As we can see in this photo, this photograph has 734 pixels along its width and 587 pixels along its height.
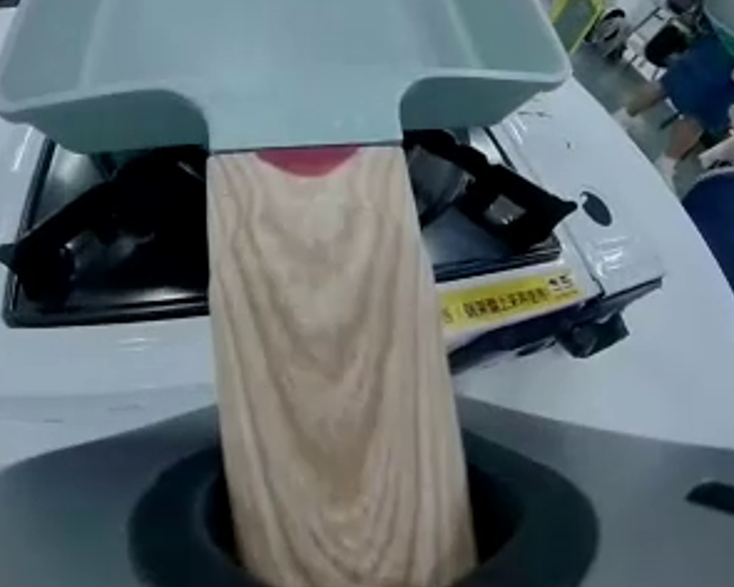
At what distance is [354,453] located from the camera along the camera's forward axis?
7.3 cm

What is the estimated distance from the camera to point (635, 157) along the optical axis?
1.243ft

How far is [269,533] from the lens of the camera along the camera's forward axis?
6.8cm

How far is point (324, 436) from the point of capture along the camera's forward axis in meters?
0.072

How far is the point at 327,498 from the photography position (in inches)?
2.79
